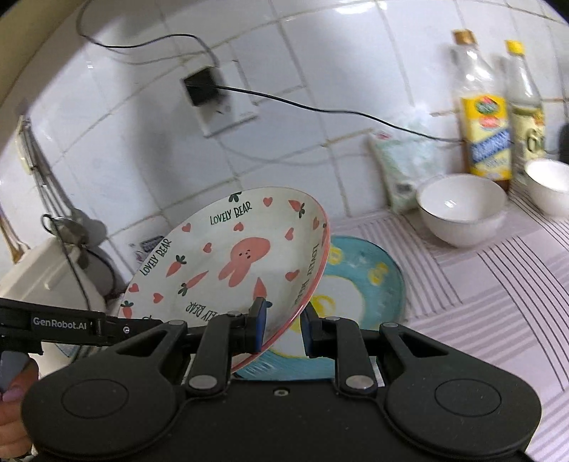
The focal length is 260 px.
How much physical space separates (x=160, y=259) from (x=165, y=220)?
0.265 meters

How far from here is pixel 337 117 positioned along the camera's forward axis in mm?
362

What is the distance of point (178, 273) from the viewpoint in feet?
0.749

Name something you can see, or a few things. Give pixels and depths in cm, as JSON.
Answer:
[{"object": "blue plate", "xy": [370, 281], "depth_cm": 24.8}]

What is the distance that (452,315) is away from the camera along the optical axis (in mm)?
202

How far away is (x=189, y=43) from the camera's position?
30.7 cm

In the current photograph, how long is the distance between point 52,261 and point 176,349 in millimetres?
446

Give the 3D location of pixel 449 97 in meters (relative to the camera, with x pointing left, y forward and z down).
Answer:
(-0.278, 0.318, -0.245)

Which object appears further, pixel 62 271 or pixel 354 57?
pixel 62 271

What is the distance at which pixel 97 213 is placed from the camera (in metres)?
0.468

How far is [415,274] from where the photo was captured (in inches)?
10.45

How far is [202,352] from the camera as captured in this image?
0.071 m

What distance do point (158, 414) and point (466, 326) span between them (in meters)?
0.241

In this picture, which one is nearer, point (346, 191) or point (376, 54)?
point (376, 54)

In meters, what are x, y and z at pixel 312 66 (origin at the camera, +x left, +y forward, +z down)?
(-0.047, 0.323, -0.265)

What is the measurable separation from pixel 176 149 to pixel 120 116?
5.33 inches

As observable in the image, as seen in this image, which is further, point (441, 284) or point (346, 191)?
point (346, 191)

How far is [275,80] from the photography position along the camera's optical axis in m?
0.339
